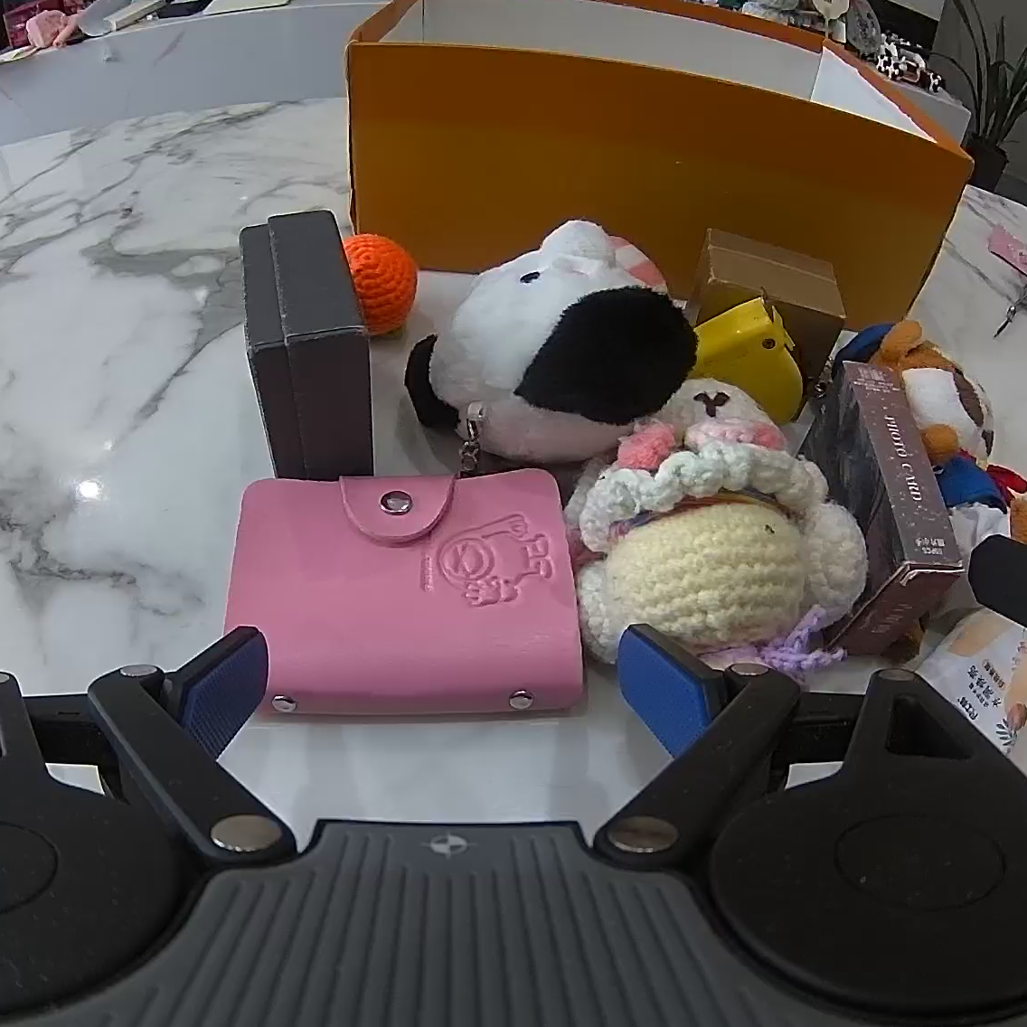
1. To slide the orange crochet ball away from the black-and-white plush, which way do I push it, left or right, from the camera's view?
left
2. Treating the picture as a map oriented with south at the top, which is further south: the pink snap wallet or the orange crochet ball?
the orange crochet ball
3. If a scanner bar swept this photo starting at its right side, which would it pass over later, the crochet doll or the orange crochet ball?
the orange crochet ball
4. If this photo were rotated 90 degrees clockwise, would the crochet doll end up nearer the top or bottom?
bottom
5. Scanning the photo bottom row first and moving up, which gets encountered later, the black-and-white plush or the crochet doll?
the black-and-white plush
